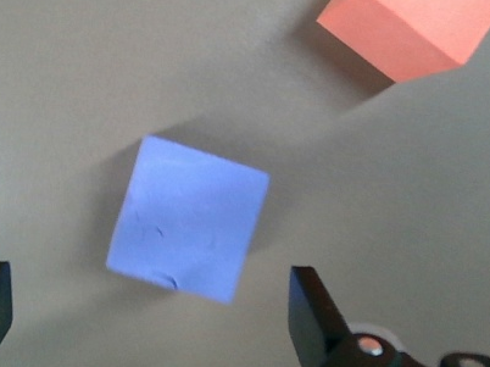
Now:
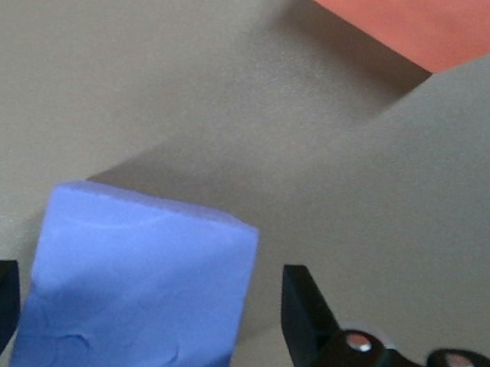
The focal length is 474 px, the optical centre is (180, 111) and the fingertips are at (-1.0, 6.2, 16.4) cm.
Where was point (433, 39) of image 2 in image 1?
[396, 60]
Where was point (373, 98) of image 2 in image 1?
[351, 96]
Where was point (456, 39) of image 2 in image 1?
[410, 63]
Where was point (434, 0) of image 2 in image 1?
[397, 36]
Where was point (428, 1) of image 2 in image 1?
[393, 37]
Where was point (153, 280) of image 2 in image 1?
[204, 198]
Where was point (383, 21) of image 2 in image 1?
[364, 43]
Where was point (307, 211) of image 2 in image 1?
[298, 171]
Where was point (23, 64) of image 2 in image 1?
[106, 49]
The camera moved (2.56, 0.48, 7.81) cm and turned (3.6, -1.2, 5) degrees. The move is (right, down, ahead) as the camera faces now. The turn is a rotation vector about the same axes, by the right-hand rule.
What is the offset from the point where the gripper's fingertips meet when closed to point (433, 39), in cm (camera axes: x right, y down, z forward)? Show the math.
Same point in image 1: (396, 60)
Lens distortion: small
With the camera's turn undone = (396, 60) rotated by (-3.6, 1.2, -5) degrees = (403, 70)
Disparity in y = 70 - 39 = 31 px
Pixels from centre = 70 - 111 = -41 px
Depth = (focal length * move down - pixels from centre * move ahead) / disparity = (474 * 0.48 - (-41) * 7.81) / 31 = (227.52 - (-320.21)) / 31 = 547.73 / 31 = 17.7 cm
Right of the camera = (x - centre x) * depth / focal length = (433 - 180) * 17.7 / 474 = 9.4 cm
Down from the camera = (y - centre y) * depth / focal length = (39 - 111) * 17.7 / 474 = -2.7 cm
Offset = (right, down, depth) - fingertips = (9.4, -2.7, 17.7) - (-1.0, 6.2, 16.4) = (10.4, -8.9, 1.3) cm
Between the fingers? no
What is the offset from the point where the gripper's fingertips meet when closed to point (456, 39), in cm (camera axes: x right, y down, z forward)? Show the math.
Same point in image 1: (410, 63)
Lens distortion: small
With the camera's turn undone = (410, 63) rotated by (-3.6, 1.2, -5) degrees = (417, 72)
Disparity in x = 417 - 456 = -39 px
Pixels from centre = 417 - 180 = 237 px
Depth = (focal length * move right - pixels from centre * move ahead) / disparity = (474 * 2.56 - 237 * 7.81) / (-39) = (1213.44 - 1850.97) / (-39) = -637.53 / (-39) = 16.3 cm
Right of the camera = (x - centre x) * depth / focal length = (456 - 180) * 16.3 / 474 = 9.5 cm
Down from the camera = (y - centre y) * depth / focal length = (39 - 111) * 16.3 / 474 = -2.5 cm
Offset = (right, down, depth) - fingertips = (9.5, -2.5, 16.3) - (-1.0, 6.2, 16.4) = (10.5, -8.7, -0.1) cm
Between the fingers? no
